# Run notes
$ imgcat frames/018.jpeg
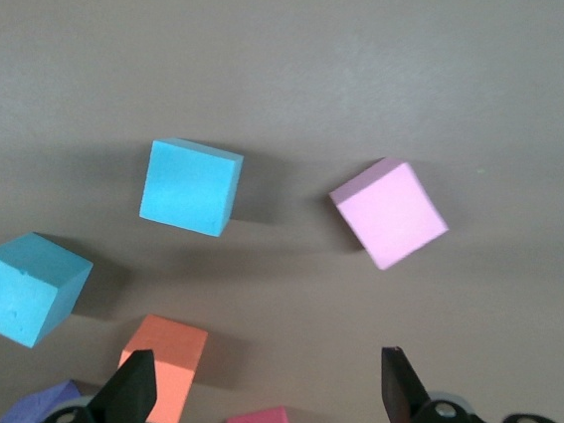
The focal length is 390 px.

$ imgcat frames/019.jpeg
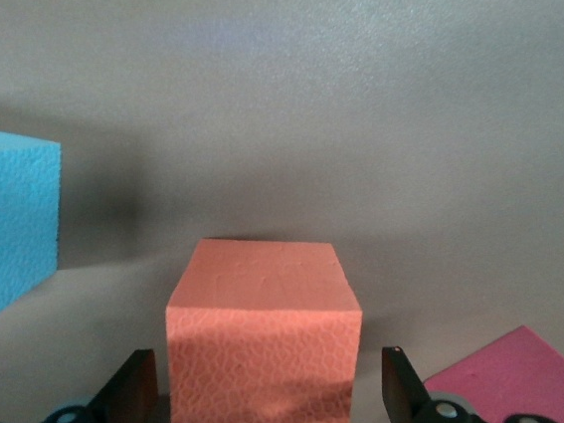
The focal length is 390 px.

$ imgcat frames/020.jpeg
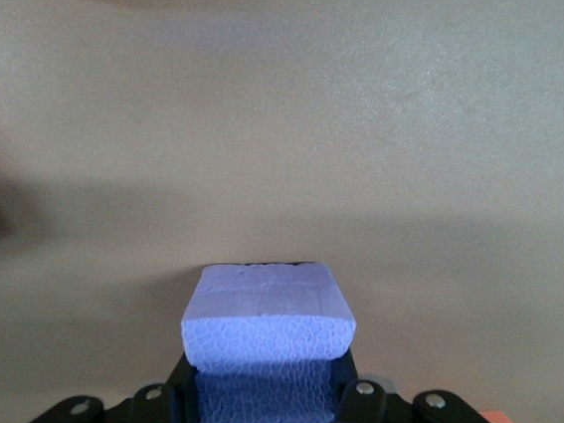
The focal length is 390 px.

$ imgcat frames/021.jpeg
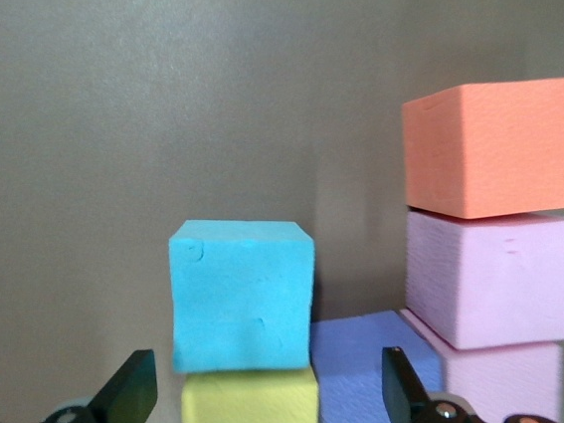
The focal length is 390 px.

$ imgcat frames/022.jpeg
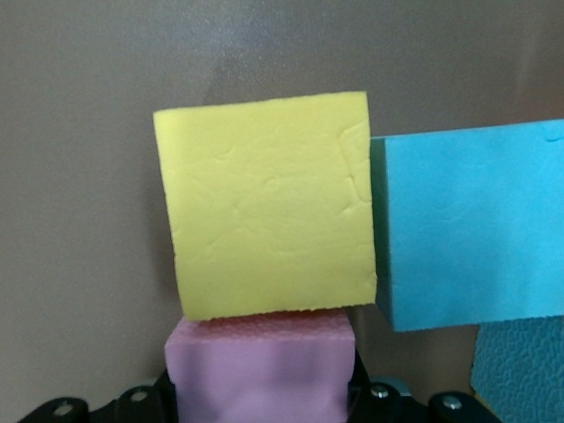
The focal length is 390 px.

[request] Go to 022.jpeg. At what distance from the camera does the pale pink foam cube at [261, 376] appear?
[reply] Somewhere near 11.4 cm.
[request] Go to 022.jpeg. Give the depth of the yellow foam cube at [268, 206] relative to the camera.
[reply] 10.6 cm from the camera.
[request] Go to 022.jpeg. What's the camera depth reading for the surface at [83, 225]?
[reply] I'd estimate 17.2 cm.
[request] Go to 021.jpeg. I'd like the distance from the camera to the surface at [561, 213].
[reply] It's roughly 24.0 cm from the lens.
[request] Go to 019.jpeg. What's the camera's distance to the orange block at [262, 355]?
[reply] Close to 11.7 cm.
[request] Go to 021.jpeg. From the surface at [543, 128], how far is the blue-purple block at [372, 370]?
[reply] ~13.4 cm
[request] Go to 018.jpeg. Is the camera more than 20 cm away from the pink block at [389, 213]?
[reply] Yes
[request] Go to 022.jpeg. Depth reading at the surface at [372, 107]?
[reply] The depth is 16.5 cm.
